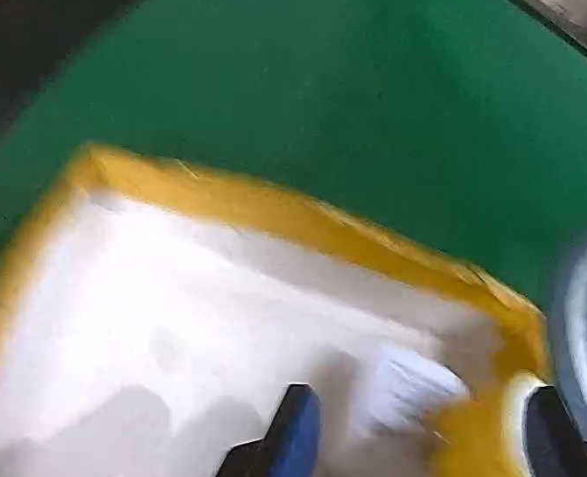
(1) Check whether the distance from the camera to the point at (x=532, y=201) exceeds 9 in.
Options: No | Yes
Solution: Yes
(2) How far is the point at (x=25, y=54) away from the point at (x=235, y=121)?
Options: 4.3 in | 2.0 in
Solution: 4.3 in
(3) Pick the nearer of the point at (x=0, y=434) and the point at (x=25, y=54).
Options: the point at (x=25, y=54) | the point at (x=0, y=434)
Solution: the point at (x=0, y=434)
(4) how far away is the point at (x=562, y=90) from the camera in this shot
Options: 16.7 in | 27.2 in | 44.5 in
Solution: 16.7 in
